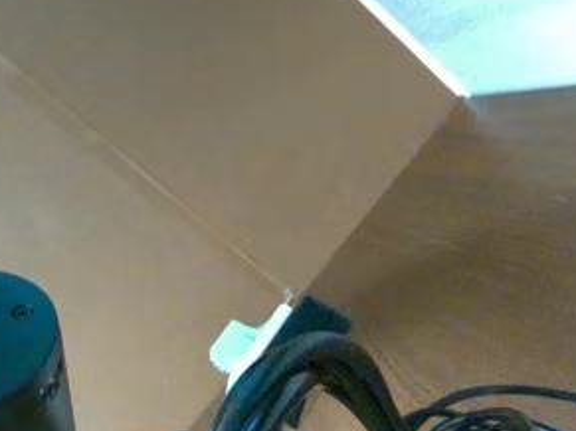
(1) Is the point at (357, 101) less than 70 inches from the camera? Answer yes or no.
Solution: yes
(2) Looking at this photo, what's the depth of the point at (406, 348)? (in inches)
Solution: around 27.7 inches
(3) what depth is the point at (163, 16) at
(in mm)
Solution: around 893 millimetres
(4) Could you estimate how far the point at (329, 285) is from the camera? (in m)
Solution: around 0.947 metres
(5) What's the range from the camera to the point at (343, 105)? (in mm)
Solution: around 982 millimetres
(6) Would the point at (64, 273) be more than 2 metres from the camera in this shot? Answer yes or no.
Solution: no
